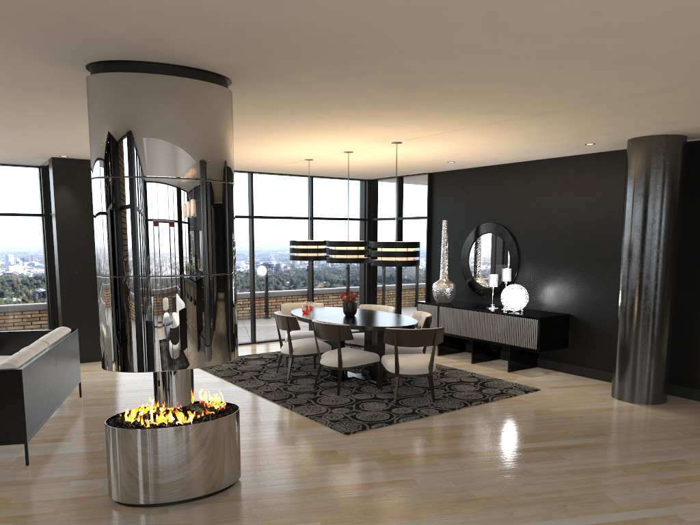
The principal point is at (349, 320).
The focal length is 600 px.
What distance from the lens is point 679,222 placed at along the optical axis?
613cm

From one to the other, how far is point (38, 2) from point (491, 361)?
6.99 m

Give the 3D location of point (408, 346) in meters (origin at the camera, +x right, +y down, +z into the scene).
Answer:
(0.60, 0.27, 6.18)

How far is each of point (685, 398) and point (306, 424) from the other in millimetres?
4154

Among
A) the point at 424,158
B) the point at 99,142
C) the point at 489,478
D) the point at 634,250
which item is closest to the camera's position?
the point at 99,142

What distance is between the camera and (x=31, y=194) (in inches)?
347

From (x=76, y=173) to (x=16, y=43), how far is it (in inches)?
202

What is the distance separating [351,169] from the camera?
9072mm

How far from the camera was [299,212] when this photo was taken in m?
10.1

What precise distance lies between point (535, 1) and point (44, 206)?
8.12 m

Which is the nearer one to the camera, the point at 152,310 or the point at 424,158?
the point at 152,310

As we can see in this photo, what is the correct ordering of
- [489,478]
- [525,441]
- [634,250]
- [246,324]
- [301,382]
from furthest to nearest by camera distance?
[246,324], [301,382], [634,250], [525,441], [489,478]

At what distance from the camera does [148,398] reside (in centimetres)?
418

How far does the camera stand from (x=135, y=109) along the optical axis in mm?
3524

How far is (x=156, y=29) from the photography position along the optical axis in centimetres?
296

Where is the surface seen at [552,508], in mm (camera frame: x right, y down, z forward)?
(1302, 1211, 3890)

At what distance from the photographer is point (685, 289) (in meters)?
6.49

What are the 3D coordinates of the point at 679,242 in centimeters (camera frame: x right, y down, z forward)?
(337, -80, 618)

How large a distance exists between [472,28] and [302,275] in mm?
7458

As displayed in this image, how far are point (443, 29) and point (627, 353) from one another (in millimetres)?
4561

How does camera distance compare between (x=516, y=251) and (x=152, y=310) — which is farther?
(x=516, y=251)

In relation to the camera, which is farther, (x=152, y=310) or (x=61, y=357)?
(x=61, y=357)

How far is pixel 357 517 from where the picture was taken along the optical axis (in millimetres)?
3751
